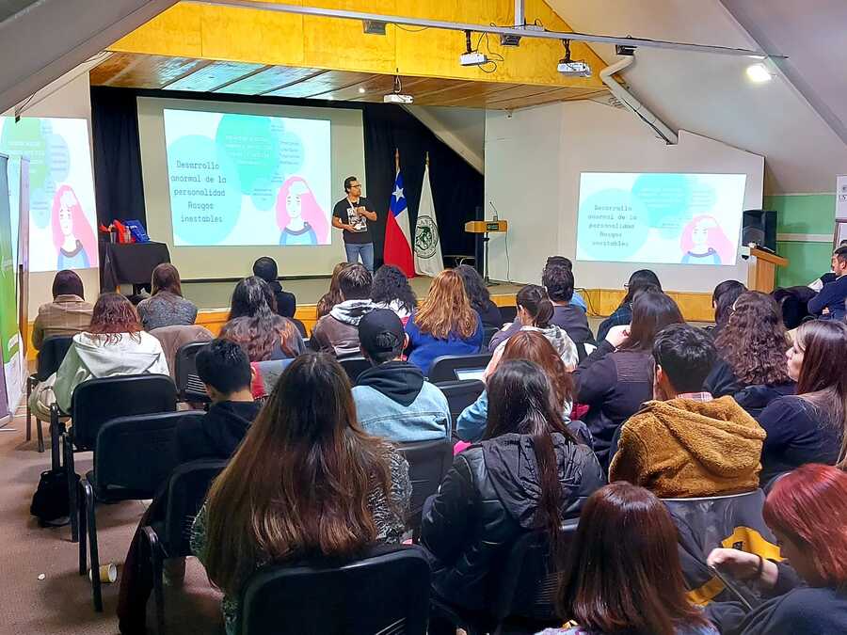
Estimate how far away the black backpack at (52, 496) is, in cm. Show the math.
Edges: (50, 469), (50, 527)
Physical size ≈ 26.4 cm
Size in pixels = 527 - 469 = 58 px
Focal length ≈ 760 px
Depth = focal length × physical size / size in pixels = 760 × 26.4 / 58 = 345.9 cm
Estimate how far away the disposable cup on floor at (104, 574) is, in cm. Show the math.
Edges: (89, 573), (117, 573)
Physical size ≈ 10.9 cm
Size in pixels = 117 - 89 = 28 px
Depth = focal length × physical size / size in pixels = 760 × 10.9 / 28 = 295.9 cm
